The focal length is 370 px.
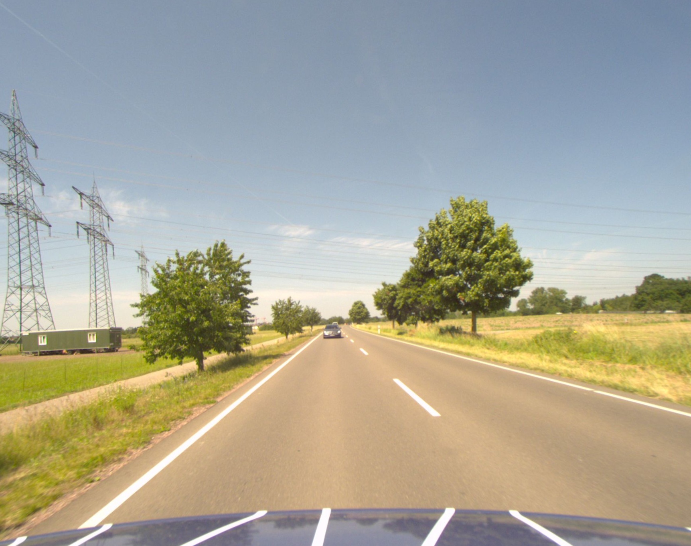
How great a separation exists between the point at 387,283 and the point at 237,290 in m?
25.4

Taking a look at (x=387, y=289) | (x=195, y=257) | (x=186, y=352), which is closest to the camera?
(x=186, y=352)

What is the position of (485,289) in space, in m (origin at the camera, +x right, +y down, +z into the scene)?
(8.48, 1.12, 22.81)

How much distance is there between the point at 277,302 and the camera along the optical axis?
1815 inches

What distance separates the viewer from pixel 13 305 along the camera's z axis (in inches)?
2133

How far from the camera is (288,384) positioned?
9.82m

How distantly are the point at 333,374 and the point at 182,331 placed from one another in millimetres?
5855

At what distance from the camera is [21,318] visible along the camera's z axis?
57463 millimetres

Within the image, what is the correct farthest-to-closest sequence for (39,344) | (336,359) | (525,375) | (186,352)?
(39,344), (336,359), (186,352), (525,375)

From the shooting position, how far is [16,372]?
963 inches

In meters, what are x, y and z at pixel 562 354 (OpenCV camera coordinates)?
(7.40, 2.80, 12.63)

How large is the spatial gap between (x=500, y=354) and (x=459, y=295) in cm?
904

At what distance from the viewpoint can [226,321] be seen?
1382 cm

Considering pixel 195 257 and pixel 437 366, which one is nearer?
pixel 437 366

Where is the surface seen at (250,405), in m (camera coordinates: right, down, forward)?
(-2.00, 2.76, 7.24)

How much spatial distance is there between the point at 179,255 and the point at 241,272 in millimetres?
3719

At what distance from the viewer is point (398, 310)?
38.6 meters

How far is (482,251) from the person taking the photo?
24376mm

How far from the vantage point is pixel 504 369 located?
1173 cm

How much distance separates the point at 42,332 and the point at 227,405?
2196 inches

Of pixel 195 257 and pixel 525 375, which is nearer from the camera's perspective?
pixel 525 375

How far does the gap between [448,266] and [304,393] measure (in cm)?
1685
